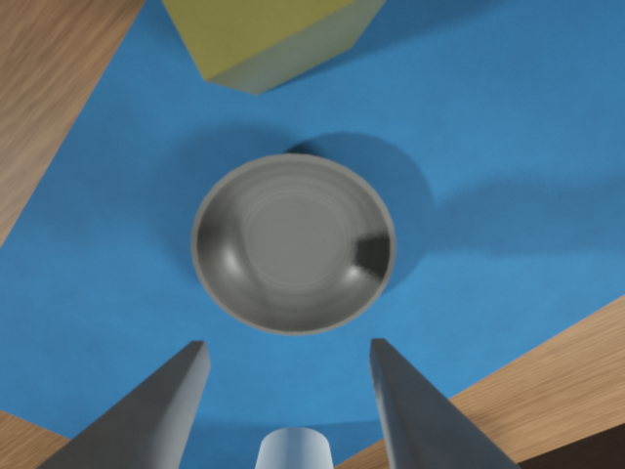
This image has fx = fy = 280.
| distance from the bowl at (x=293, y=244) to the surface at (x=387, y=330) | 9.4 centimeters |
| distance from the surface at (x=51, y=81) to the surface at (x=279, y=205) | 12.0 centimeters |
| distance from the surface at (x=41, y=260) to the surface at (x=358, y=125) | 20.1 centimeters |
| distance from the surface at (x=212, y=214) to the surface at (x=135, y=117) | 6.0 centimeters |
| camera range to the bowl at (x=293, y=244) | 16.2 centimeters |
